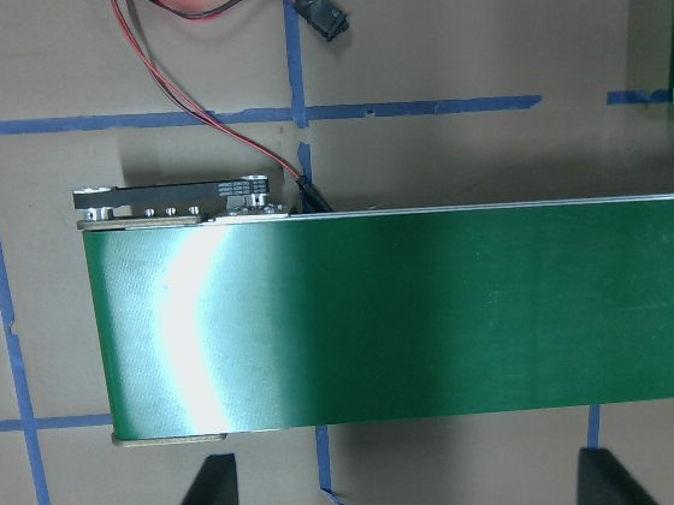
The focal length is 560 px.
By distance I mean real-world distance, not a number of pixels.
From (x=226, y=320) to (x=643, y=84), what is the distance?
35.9 centimetres

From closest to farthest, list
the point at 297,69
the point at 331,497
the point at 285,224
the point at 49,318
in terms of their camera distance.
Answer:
the point at 285,224, the point at 297,69, the point at 49,318, the point at 331,497

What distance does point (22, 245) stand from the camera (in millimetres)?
439

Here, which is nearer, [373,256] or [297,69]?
[373,256]

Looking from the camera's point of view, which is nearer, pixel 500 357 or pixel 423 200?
pixel 500 357

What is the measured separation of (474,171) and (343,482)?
29.0 cm

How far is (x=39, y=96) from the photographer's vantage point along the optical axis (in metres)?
0.417

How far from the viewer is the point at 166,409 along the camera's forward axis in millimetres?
390

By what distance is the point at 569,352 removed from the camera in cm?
38.8

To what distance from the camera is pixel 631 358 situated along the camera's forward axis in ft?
1.280

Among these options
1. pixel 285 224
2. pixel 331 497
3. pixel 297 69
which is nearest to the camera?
pixel 285 224

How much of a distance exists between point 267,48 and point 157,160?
0.385 feet

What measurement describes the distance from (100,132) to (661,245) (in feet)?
1.344

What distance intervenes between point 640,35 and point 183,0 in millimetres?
340

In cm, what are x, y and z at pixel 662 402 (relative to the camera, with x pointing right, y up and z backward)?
(28.7, -13.2, -47.8)

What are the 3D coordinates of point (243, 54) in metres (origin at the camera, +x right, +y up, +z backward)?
(-0.068, 0.145, -0.414)

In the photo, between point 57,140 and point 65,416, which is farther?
point 65,416

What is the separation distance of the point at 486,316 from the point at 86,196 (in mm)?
276

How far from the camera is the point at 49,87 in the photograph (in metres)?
0.416

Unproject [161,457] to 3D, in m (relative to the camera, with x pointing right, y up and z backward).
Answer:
(-0.149, -0.175, -0.478)

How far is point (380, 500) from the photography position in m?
0.492

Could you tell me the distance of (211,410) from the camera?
1.281 ft

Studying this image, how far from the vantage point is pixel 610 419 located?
48.0 cm
